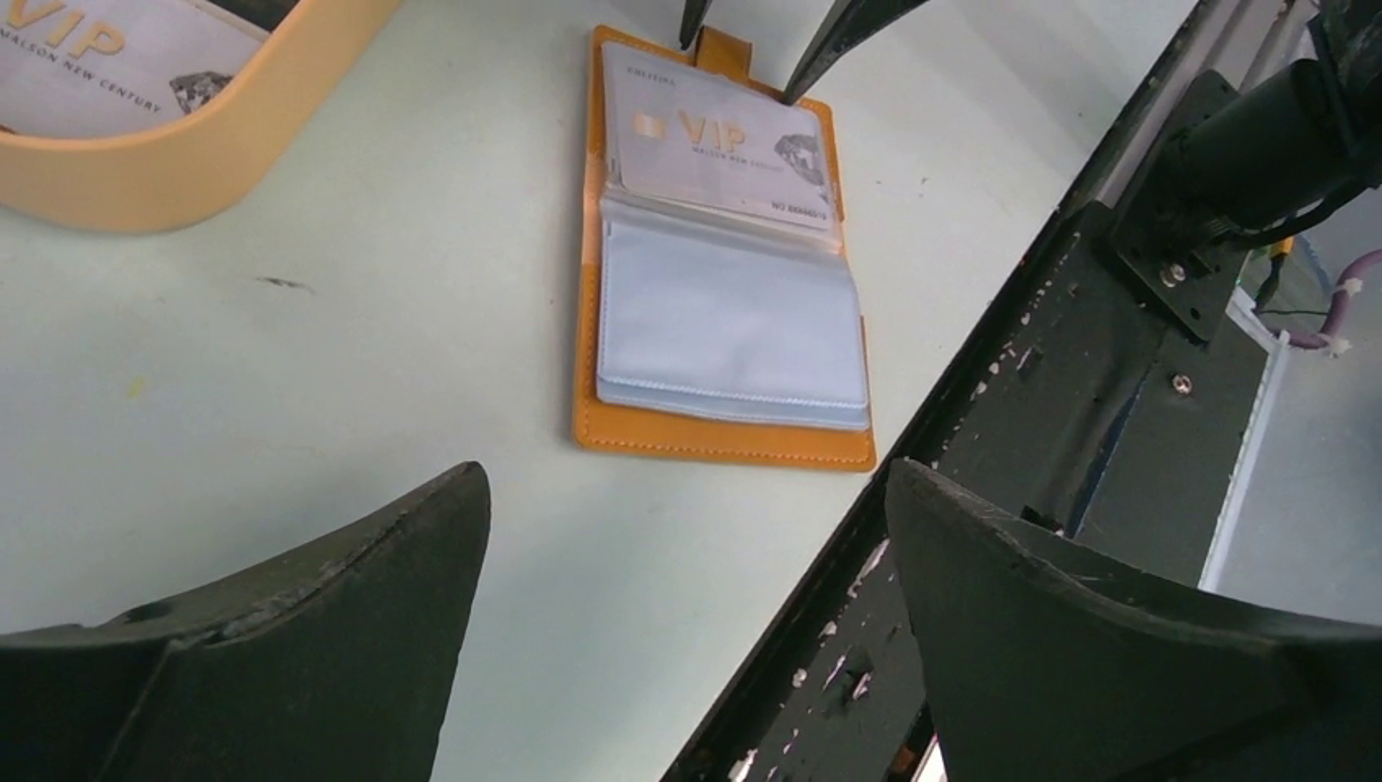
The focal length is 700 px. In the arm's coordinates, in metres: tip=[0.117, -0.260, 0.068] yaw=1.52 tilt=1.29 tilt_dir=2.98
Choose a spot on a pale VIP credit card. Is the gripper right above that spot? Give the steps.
Pale VIP credit card: pixel (717, 147)
Spot straight below the gripper: (611, 530)
Offset right in the picture ≈ 0.028 m
Offset up in the picture ≈ 0.136 m
Picture right, in the arm's axes = (cos(yaw), sin(yaw)) = (cos(1.52), sin(1.52)) = (0.051, 0.999)
Picture up, in the arm's axes = (-sin(yaw), cos(yaw)) = (-0.999, 0.051)
Move = offset right * picture right + offset up * picture up = 0.028 * (0.051, 0.999) + 0.136 * (-0.999, 0.051) = (-0.134, 0.035) m
New position = tip + move = (0.117, -0.260) + (-0.134, 0.035) = (-0.017, -0.225) m
Length of the move = sqrt((-0.134)^2 + 0.035^2) = 0.138 m
Lined up (within 0.02 m)? 0.138 >= 0.02, so no
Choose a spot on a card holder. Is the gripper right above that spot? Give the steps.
Card holder: pixel (616, 427)
Spot straight below the gripper: (611, 530)
Offset right in the picture ≈ -0.002 m
Offset up in the picture ≈ 0.030 m
Picture right, in the arm's axes = (cos(yaw), sin(yaw)) = (cos(1.52), sin(1.52)) = (0.051, 0.999)
Picture up, in the arm's axes = (-sin(yaw), cos(yaw)) = (-0.999, 0.051)
Move = offset right * picture right + offset up * picture up = -0.002 * (0.051, 0.999) + 0.030 * (-0.999, 0.051) = (-0.030, 0.000) m
New position = tip + move = (0.117, -0.260) + (-0.030, 0.000) = (0.087, -0.260) m
Length of the move = sqrt((-0.030)^2 + 0.000^2) = 0.030 m
Lined up (within 0.02 m)? 0.030 >= 0.02, so no
